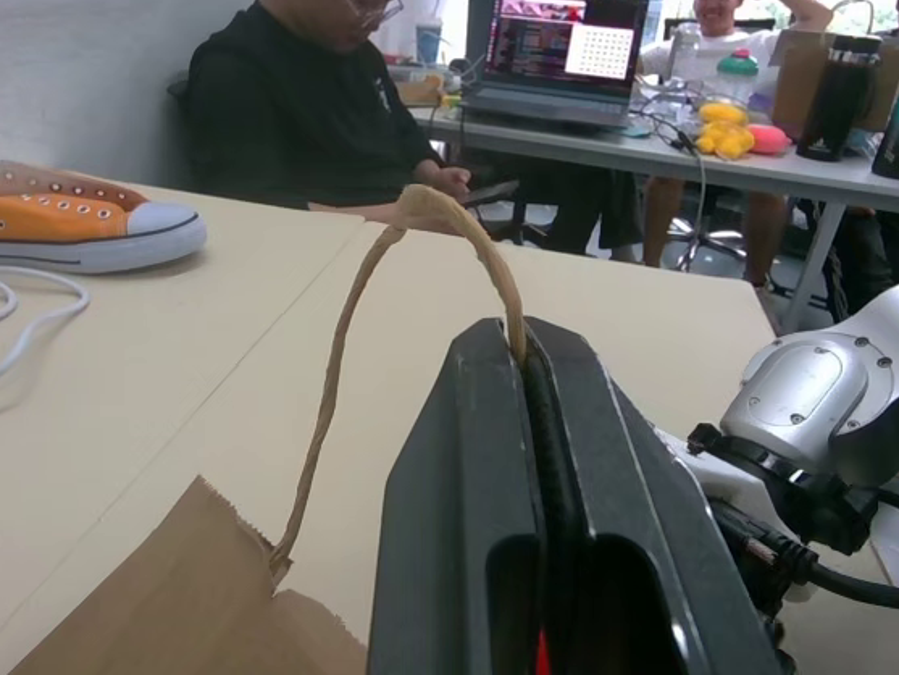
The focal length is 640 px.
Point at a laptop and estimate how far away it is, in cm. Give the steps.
Location: (562, 49)
Edges: (486, 47), (637, 64)
Size in pixels = sqrt((637 - 486)^2 + (64 - 47)^2) = 152 px
Physical size ≈ 30.7 cm
Depth = focal length * physical size / size in pixels = 640 * 30.7 / 152 = 129.3 cm
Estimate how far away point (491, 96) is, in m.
1.27
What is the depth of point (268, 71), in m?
0.88
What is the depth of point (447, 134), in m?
1.23
